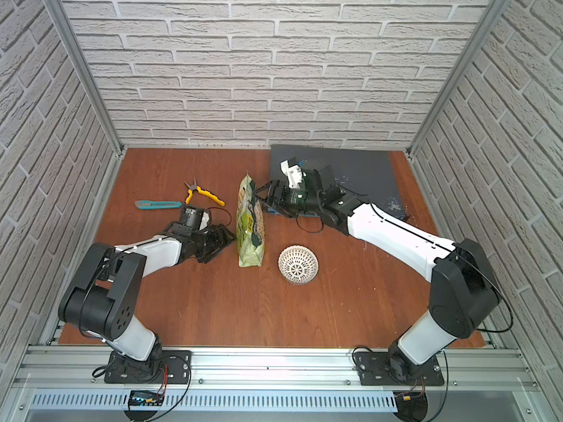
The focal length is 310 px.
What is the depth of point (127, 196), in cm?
109.0
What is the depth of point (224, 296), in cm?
87.2
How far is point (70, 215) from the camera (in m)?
0.960
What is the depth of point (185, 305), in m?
0.853
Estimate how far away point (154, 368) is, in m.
0.669
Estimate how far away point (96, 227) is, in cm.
102.4
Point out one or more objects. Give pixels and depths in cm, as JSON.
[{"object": "white lattice breakfast bowl", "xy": [298, 264], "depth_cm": 91.5}]
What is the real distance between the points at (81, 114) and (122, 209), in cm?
34.0
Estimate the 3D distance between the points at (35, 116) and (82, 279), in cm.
52.6
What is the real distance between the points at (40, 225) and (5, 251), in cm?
12.1
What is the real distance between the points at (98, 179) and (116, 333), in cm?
79.3
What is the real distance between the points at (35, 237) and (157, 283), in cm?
33.6
